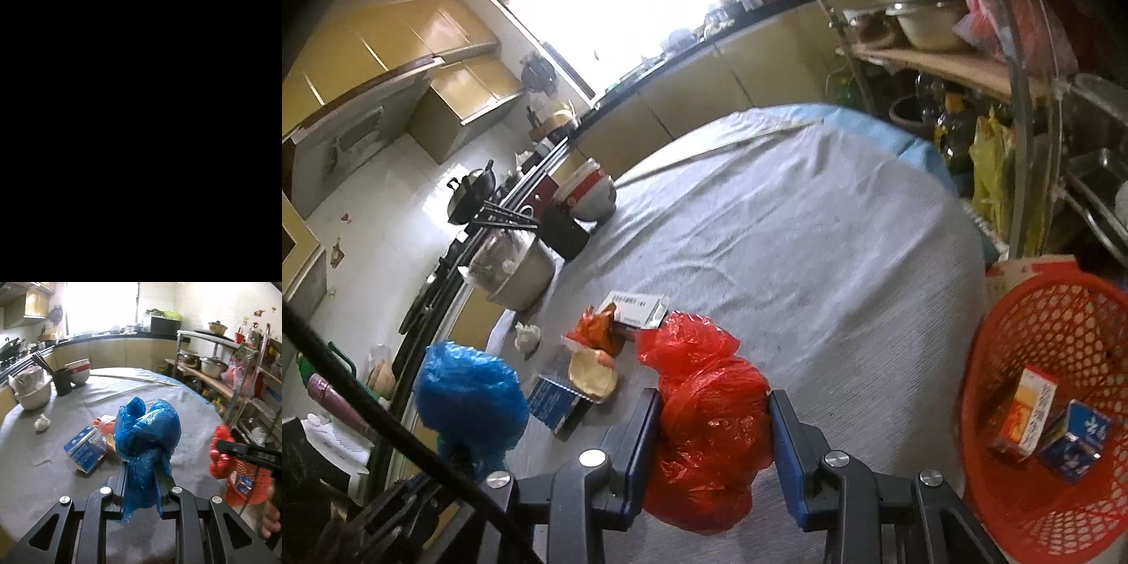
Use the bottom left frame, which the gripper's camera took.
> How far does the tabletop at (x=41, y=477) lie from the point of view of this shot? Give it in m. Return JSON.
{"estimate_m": 0.217}
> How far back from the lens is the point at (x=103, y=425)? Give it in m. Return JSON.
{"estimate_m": 0.302}
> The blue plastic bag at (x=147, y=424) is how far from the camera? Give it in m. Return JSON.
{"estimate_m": 0.107}
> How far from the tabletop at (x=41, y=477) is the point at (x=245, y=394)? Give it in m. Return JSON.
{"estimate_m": 0.883}
